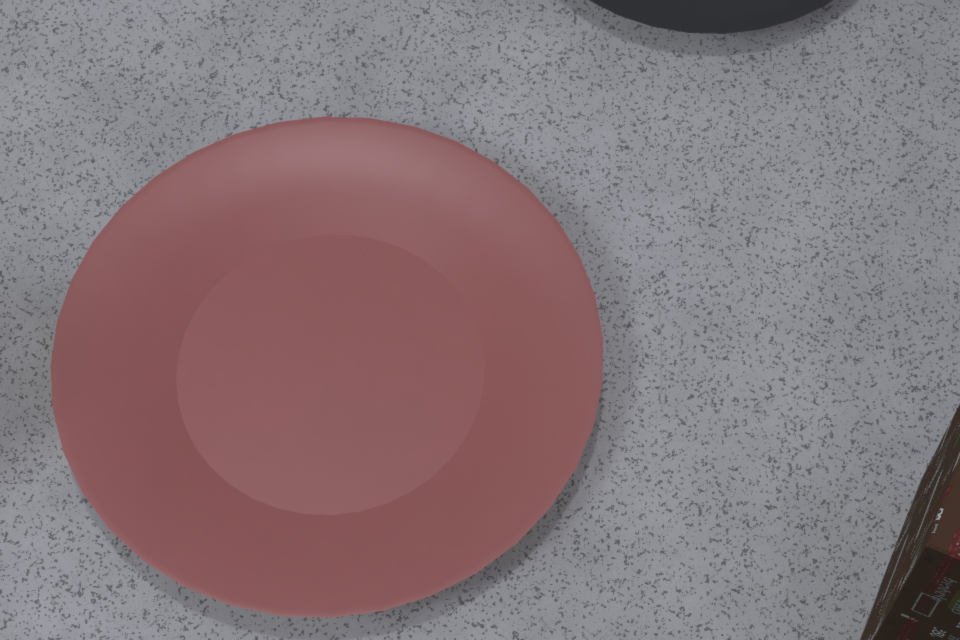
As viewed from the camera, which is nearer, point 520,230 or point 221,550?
point 221,550

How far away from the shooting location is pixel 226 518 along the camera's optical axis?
27.41 inches

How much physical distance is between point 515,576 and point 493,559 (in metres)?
0.021

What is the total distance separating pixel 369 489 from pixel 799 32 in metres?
0.254

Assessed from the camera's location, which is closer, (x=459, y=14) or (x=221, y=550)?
(x=221, y=550)

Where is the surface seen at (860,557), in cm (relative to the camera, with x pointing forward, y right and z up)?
(69.7, 13.2, -8.2)

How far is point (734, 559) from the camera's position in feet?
2.288

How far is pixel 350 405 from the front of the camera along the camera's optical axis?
2.362 feet

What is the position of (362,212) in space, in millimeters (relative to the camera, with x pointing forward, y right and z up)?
(751, -44, 40)

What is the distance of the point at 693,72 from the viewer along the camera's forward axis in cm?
78.6

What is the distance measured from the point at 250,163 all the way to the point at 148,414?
0.104 meters

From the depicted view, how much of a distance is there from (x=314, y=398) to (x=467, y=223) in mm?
87

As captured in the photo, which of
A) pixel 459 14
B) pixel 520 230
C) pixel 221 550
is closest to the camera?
pixel 221 550

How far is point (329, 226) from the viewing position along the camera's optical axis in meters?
0.751

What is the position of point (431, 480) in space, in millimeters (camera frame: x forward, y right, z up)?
(707, -17, -56)

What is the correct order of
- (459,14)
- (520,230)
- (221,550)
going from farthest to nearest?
(459,14) > (520,230) > (221,550)

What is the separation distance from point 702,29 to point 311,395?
20.9 centimetres

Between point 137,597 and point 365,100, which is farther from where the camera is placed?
point 365,100

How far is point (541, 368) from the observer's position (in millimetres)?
717

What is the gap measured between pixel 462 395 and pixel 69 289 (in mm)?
146

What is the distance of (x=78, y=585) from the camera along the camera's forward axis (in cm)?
69.5

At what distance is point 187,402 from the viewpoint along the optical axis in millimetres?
721

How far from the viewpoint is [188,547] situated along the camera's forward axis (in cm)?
68.5
